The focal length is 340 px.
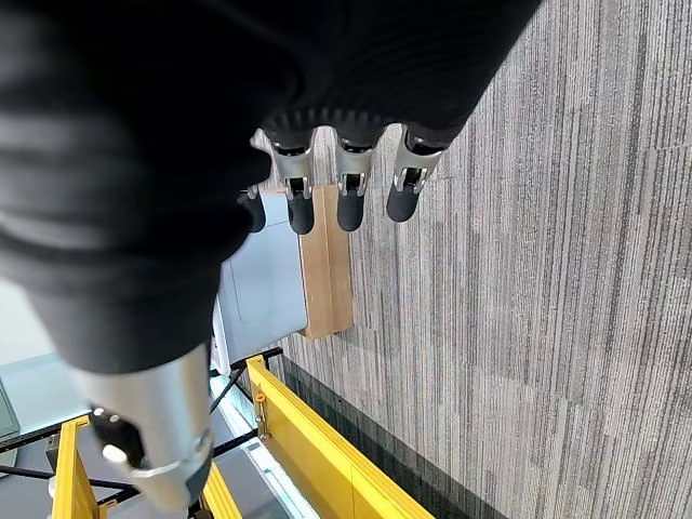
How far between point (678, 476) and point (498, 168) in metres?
0.553

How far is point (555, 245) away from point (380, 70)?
62.2 centimetres

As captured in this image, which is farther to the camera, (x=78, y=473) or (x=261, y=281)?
(x=78, y=473)

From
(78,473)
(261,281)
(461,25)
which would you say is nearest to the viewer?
(461,25)

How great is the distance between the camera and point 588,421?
0.591 m

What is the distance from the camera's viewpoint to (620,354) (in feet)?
1.746

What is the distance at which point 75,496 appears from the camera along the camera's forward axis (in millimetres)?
902

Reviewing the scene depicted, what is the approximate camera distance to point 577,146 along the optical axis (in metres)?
0.509

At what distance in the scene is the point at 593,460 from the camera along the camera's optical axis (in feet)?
1.971

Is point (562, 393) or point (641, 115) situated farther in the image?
point (562, 393)

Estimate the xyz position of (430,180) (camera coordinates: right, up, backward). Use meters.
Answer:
(0.213, 0.202, -0.720)

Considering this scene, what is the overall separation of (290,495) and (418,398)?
93.4 centimetres

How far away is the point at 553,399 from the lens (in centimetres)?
63.1

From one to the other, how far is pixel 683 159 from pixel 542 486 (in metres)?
0.633

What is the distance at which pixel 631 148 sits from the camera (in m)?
0.462

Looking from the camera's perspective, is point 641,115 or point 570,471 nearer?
point 641,115

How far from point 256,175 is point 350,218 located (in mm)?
128

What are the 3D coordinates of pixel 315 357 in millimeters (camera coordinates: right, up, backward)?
(-58, -323, -1354)

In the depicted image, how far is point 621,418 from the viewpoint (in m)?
0.549

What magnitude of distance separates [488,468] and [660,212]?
2.081 ft

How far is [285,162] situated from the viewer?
139mm

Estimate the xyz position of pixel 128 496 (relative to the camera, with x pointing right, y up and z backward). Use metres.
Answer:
(-0.733, -0.804, -1.242)

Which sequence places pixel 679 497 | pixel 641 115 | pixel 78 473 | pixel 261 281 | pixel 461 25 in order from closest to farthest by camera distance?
1. pixel 461 25
2. pixel 641 115
3. pixel 679 497
4. pixel 261 281
5. pixel 78 473
